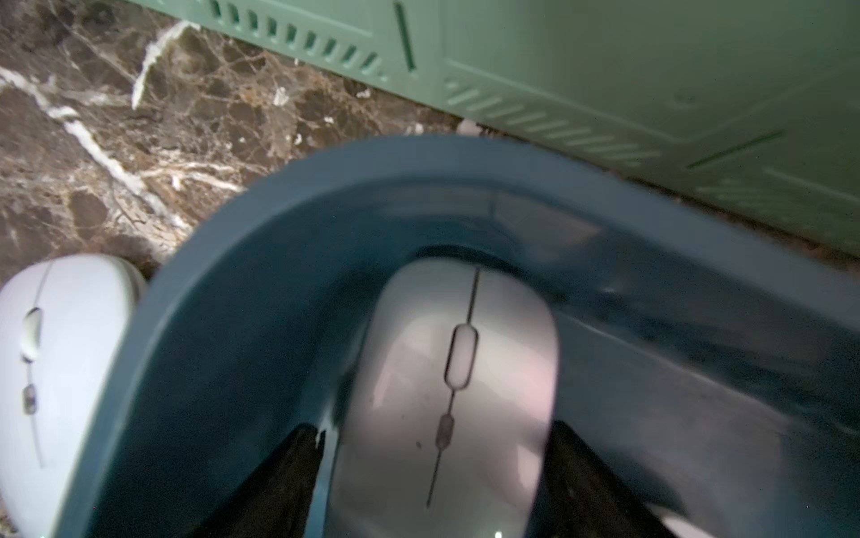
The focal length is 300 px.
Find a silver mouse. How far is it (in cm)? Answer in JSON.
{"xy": [447, 372], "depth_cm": 8.0}
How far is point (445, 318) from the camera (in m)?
0.080
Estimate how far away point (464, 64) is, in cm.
7.4
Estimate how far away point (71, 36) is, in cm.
11.3
